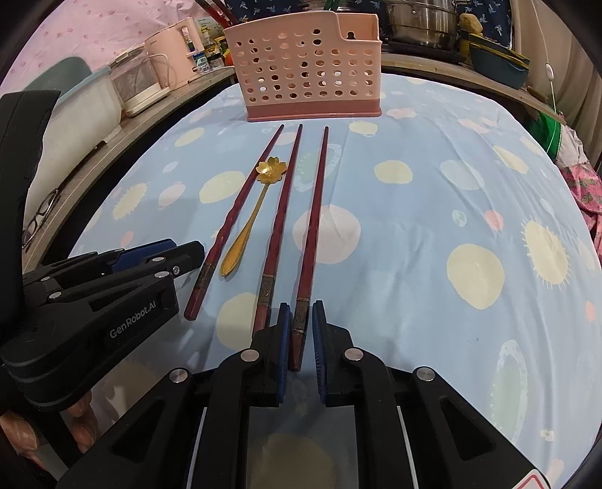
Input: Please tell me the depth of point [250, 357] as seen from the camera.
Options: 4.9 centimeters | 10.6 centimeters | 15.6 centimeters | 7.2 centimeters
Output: 7.2 centimeters
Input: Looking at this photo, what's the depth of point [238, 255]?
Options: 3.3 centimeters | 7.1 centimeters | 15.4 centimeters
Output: 15.4 centimeters
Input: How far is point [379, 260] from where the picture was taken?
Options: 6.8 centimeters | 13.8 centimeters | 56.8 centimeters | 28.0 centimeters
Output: 13.8 centimeters
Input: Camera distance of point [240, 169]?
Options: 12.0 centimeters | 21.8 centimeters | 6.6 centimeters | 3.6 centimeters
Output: 21.8 centimeters
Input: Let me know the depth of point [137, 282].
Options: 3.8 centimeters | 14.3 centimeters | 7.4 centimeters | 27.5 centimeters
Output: 7.4 centimeters
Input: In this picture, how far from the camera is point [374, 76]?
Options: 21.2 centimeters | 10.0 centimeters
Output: 21.2 centimeters
